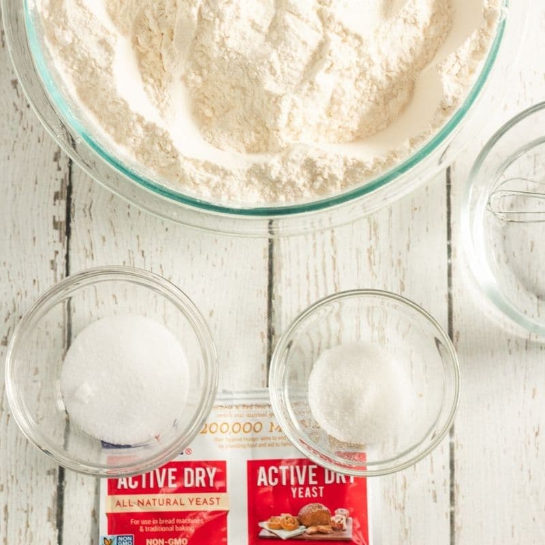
At what distance from the camera does the point at column 80, row 337 appear?
A) 463 millimeters
B) 974 millimeters
C) 2046 millimeters
D) 221 millimeters
A
Give me the range from the camera to the small glass bowl at column 50, row 353.
A) 1450 millimeters
B) 823 millimeters
C) 468 millimeters
C
what depth is the white salt at column 125, row 379 at
A) 262 millimeters
B) 455 millimeters
C) 151 millimeters
D) 791 millimeters
B
How much distance separates the camera from the bowl rim at column 86, row 282?
A) 951 millimeters
B) 1951 millimeters
C) 4004 millimeters
D) 463 millimeters
D
Can you tell how far the point at column 518, row 11 is from the camera?
A) 854 millimeters
B) 202 millimeters
C) 415 millimeters
D) 1756 millimeters
C
Are the camera and the point at column 154, row 37 separated by more than 200 millimeters?
A) No
B) Yes
B
Is distance camera to the point at column 457, row 282 smaller than 1100 millimeters?
A) No
B) Yes
B
How far would I have to move to get from the small glass bowl at column 50, row 353 to the white salt at column 125, row 379 in a straight line?
A) 141 millimeters
B) 73 millimeters
C) 38 millimeters
C
